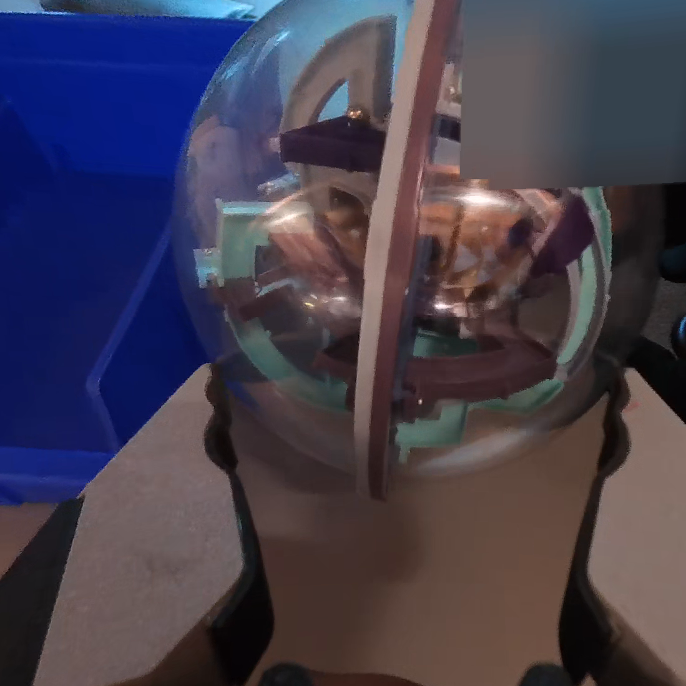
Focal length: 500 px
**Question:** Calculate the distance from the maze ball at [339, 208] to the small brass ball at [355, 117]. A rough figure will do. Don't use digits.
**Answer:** two centimetres

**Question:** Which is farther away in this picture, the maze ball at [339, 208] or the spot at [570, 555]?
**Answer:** the spot at [570, 555]

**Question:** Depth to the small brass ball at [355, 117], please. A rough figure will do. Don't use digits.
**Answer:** eleven centimetres

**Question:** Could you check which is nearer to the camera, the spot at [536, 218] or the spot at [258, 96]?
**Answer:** the spot at [536, 218]

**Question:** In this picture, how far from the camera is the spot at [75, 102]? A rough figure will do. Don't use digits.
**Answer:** forty-two centimetres

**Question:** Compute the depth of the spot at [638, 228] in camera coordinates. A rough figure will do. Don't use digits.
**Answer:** eleven centimetres

